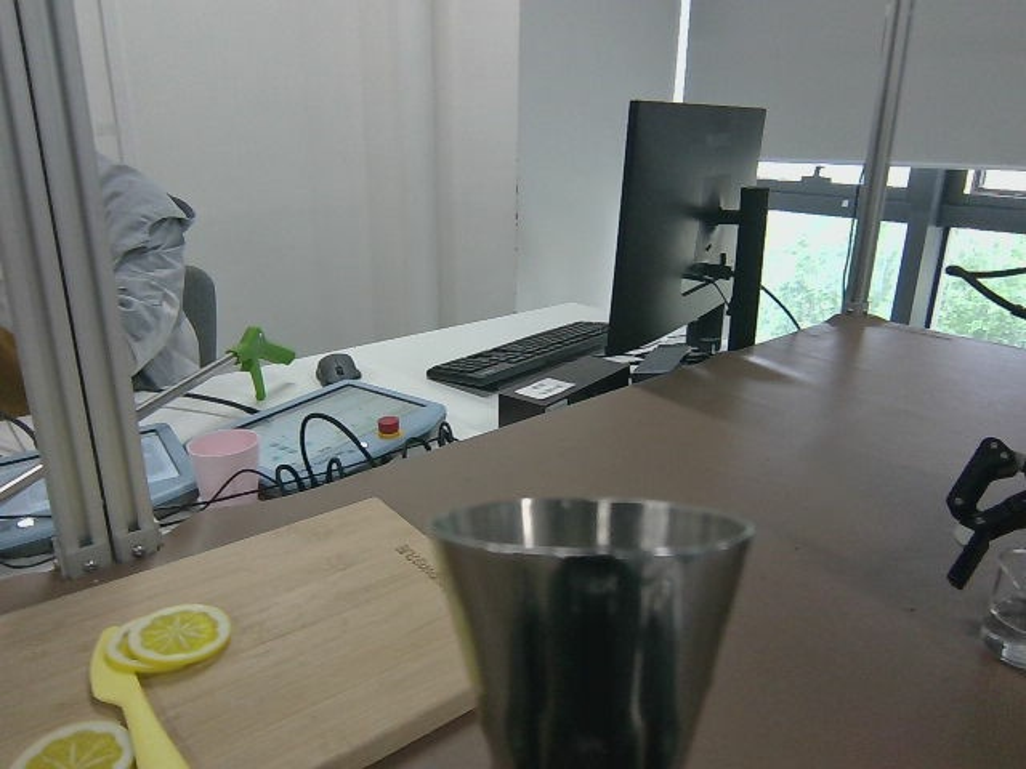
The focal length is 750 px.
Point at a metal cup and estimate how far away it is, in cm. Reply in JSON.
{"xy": [589, 604], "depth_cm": 17.6}
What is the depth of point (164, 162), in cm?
227.1
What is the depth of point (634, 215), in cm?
91.3
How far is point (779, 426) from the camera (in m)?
0.830
